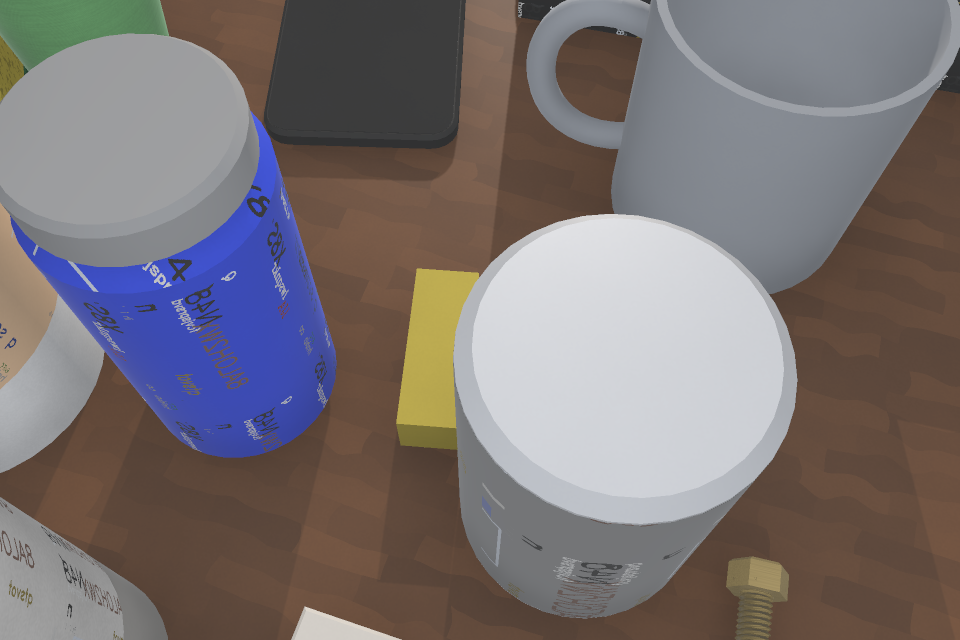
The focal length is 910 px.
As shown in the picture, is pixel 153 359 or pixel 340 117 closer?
pixel 153 359

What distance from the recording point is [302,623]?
0.250 meters

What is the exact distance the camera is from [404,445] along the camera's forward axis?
298mm

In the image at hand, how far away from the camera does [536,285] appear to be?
0.656ft

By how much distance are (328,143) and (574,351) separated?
19.5cm

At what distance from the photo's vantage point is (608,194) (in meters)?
0.347

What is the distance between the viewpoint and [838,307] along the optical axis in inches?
12.75

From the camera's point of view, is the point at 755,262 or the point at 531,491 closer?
the point at 531,491

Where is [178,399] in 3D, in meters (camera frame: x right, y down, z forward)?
(-0.083, 0.022, 0.249)

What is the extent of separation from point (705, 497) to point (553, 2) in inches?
10.24

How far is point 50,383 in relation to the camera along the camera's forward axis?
0.283m

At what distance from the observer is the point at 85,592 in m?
0.212

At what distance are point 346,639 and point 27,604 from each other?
0.091 m

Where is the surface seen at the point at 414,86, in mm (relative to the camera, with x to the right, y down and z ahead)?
(-26, -93, 361)

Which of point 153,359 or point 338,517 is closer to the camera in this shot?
point 153,359

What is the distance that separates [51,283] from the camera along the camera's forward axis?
20.8 centimetres

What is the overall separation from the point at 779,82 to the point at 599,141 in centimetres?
7.5
